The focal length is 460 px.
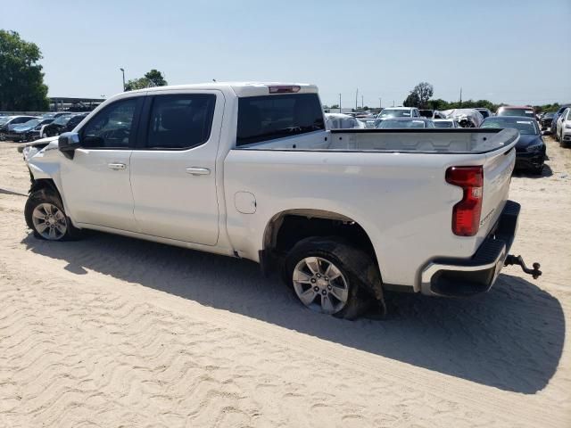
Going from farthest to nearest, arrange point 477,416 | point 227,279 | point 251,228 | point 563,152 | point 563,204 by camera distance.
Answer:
point 563,152
point 563,204
point 227,279
point 251,228
point 477,416

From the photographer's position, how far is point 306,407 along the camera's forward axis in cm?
284

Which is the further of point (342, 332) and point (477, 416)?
point (342, 332)

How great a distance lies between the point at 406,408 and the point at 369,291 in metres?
1.01

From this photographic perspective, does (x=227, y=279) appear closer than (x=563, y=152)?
Yes

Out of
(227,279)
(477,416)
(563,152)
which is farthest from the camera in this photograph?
(563,152)

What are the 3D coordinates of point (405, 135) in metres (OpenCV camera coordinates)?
(1.34, -0.88, 5.15)

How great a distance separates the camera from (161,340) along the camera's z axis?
3.63 meters

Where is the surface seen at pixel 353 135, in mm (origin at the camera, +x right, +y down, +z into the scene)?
(801, -927, 5395)

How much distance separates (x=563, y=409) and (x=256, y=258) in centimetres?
254

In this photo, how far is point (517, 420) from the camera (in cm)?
271

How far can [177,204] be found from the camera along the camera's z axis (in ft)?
14.7

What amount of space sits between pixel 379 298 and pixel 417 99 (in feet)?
187

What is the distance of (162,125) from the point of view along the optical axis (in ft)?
15.2

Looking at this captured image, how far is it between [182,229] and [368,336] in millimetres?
2068

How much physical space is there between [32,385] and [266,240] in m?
2.04

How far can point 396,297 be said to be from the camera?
4383mm

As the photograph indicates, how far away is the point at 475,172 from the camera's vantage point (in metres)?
3.03

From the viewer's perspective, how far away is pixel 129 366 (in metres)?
3.29

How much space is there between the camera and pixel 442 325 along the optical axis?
3.86m

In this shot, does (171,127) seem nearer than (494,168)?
No

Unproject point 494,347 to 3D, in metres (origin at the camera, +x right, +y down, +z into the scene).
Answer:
(1.60, 1.02, 3.51)

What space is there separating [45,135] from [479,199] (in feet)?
83.2
